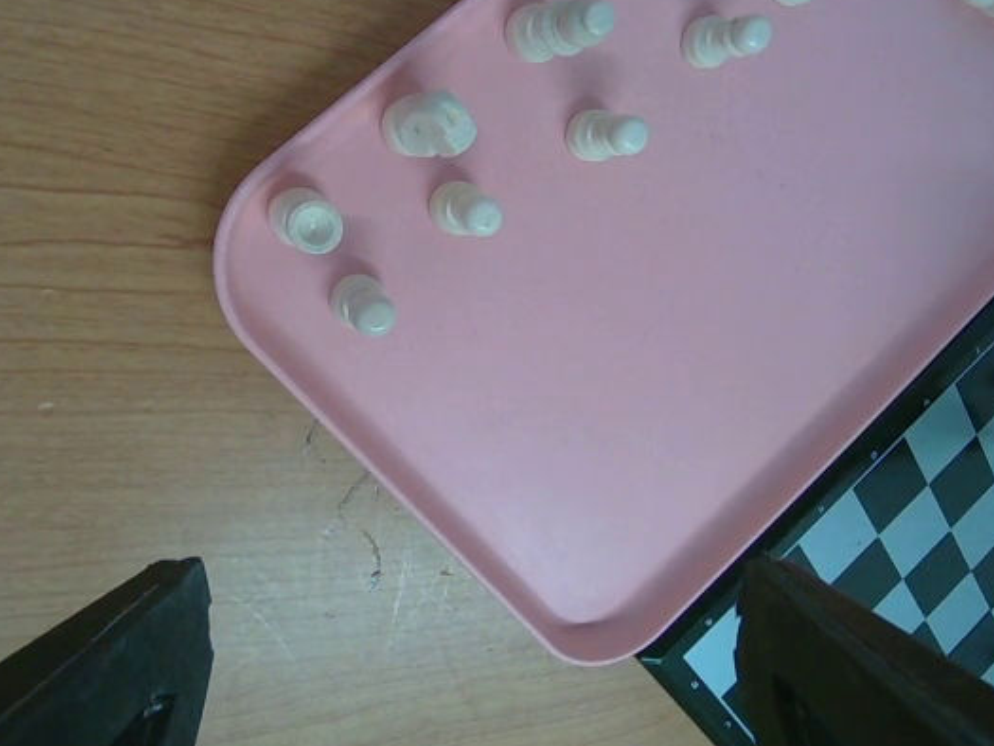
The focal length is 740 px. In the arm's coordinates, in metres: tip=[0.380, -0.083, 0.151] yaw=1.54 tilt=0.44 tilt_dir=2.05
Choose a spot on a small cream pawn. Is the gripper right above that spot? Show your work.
Small cream pawn: pixel (714, 40)
Spot straight below the gripper: (302, 363)
Gap right in the image ≈ 0.129 m
Gap up in the image ≈ 0.093 m
Image right, in the arm's axes = (cos(yaw), sin(yaw)) = (cos(1.54), sin(1.54)) = (0.031, 1.000)
Image up, in the arm's axes = (-sin(yaw), cos(yaw)) = (-1.000, 0.031)
Move = gap right × image right + gap up × image up = 0.129 × (0.031, 1.000) + 0.093 × (-1.000, 0.031) = (-0.089, 0.132) m
Goal = tip + move = (0.380, -0.083) + (-0.089, 0.132) = (0.291, 0.049) m
Length of the move = √((-0.089)² + 0.132²) = 0.159 m
Lined up (within 0.02 m)? 0.159 ≥ 0.02, so no
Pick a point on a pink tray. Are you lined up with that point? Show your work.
Pink tray: pixel (610, 383)
Spot straight below the gripper: (302, 363)
Gap right in the image ≈ 0.106 m
Gap up in the image ≈ -0.019 m
Image right, in the arm's axes = (cos(yaw), sin(yaw)) = (cos(1.54), sin(1.54)) = (0.031, 1.000)
Image up, in the arm's axes = (-sin(yaw), cos(yaw)) = (-1.000, 0.031)
Move = gap right × image right + gap up × image up = 0.106 × (0.031, 1.000) + (-0.019) × (-1.000, 0.031) = (0.022, 0.105) m
Goal = tip + move = (0.380, -0.083) + (0.022, 0.105) = (0.402, 0.022) m
Length of the move = √(0.022² + 0.105²) = 0.107 m
Lined up (within 0.02 m)? 0.107 ≥ 0.02, so no
